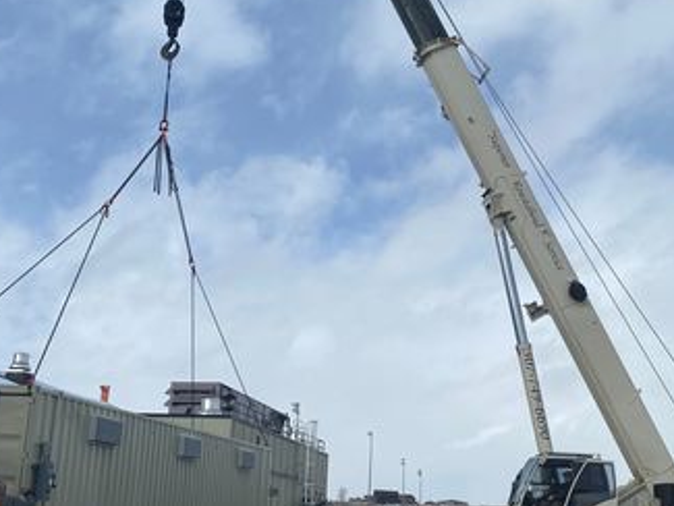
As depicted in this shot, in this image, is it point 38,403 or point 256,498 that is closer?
point 38,403

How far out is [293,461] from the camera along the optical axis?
38.1 m

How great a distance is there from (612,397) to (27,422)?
967 centimetres

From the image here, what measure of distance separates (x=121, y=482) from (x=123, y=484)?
97mm

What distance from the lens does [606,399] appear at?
16755 millimetres

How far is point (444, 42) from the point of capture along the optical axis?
17950 mm

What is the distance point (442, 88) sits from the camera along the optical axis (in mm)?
18071

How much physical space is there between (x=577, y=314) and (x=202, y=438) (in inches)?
325

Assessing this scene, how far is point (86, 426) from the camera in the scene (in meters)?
15.4

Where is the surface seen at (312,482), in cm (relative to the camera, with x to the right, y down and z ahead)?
(-111, 1021, 4282)

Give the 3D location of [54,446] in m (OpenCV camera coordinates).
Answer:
(-4.29, 2.95, 14.55)

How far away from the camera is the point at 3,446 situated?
548 inches

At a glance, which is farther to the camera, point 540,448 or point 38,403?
point 540,448

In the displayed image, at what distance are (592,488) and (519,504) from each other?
1.46 meters

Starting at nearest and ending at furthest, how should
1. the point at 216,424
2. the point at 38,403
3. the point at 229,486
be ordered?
the point at 38,403
the point at 229,486
the point at 216,424

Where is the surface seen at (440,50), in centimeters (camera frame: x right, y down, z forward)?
(193, -376, 1798)

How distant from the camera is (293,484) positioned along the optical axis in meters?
38.3

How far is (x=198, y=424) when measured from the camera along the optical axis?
3139cm

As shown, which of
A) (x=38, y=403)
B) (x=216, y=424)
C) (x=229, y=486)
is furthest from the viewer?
(x=216, y=424)

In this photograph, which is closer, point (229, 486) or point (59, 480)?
point (59, 480)

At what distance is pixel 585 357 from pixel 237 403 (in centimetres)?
2472

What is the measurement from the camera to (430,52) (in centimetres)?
1807

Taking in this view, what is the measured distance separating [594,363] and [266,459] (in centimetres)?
1124
